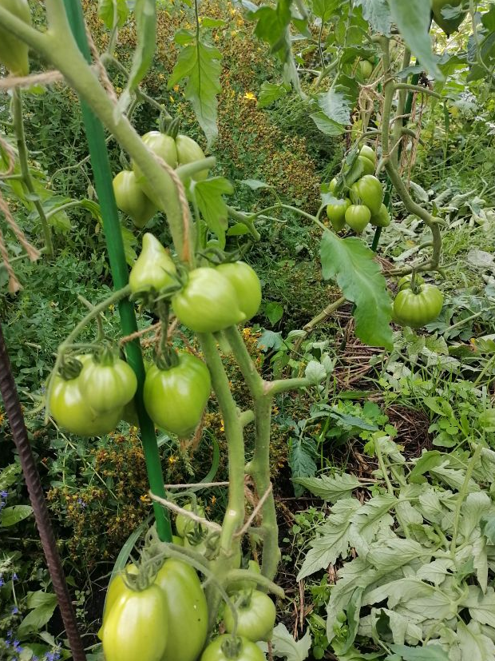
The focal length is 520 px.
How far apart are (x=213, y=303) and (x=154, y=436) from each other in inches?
10.4

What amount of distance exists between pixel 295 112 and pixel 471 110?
1120 millimetres

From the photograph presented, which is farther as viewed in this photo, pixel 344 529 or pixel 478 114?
pixel 478 114

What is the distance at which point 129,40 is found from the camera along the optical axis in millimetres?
2302

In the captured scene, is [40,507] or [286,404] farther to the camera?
[286,404]

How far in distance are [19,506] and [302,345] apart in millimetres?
957

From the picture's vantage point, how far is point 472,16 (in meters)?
1.08

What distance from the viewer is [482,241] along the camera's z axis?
237cm

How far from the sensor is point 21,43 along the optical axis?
489 mm

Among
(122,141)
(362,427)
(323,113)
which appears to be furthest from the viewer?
(362,427)

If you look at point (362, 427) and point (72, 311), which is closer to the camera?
point (362, 427)

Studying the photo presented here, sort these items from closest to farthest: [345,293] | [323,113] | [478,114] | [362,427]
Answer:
[345,293]
[323,113]
[362,427]
[478,114]

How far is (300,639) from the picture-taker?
1.19 m

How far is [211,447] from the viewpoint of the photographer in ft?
4.76

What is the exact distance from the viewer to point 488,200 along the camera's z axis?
8.99 ft

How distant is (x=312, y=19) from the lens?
1.70 meters

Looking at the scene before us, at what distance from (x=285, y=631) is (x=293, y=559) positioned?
272mm

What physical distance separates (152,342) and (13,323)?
1.02m

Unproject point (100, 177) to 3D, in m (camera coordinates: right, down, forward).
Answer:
(-0.16, -0.17, 0.59)

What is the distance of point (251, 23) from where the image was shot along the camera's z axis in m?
2.85

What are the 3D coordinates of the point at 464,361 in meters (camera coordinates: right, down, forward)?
(0.79, 0.11, 1.88)

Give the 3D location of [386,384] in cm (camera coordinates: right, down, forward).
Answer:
(45, 17, 166)

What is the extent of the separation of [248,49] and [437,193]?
4.02 ft
